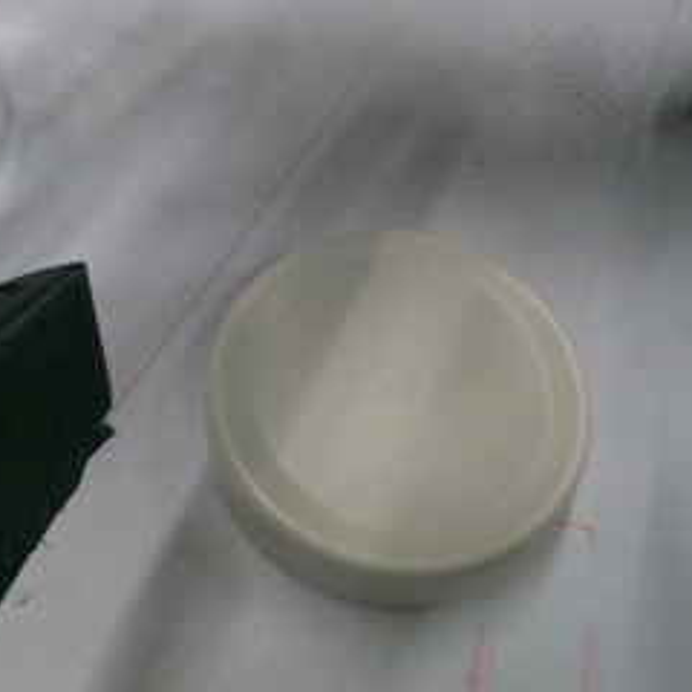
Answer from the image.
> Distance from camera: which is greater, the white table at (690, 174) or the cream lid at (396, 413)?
the white table
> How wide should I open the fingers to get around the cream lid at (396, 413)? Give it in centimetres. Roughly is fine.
about 8cm
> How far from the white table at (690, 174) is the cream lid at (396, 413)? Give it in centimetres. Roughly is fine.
about 15cm
